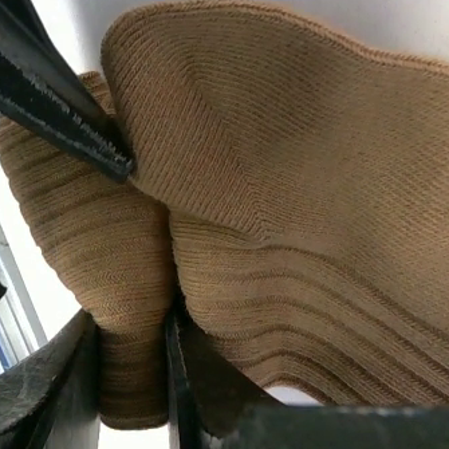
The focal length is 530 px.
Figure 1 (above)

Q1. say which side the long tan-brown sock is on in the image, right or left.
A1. right

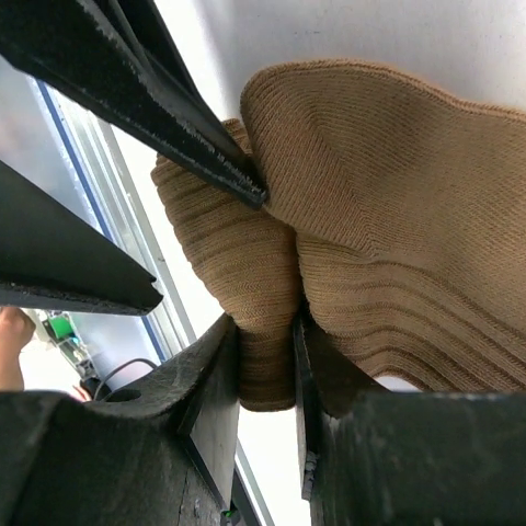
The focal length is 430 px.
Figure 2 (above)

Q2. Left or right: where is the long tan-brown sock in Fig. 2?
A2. right

